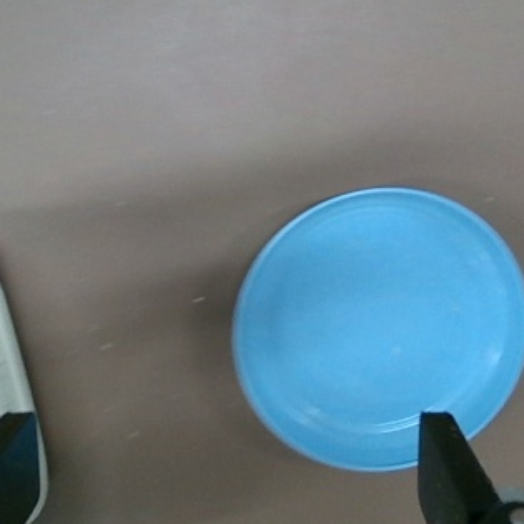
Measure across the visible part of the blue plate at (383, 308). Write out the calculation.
Actual size ~ 20.1 cm
Edges: (245, 393), (514, 262)
Apparent size = sqrt((514 - 245)**2 + (393 - 262)**2) = 299 px
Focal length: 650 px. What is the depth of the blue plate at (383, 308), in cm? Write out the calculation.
Distance from the camera = focal length * actual size / apparent size = 650 * 20.1 / 299 = 43.7 cm
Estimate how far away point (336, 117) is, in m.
0.43
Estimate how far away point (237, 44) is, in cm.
42.3
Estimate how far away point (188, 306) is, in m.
0.45
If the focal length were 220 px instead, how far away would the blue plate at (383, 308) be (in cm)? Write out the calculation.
Distance from the camera = focal length * actual size / apparent size = 220 * 20.1 / 299 = 14.8 cm
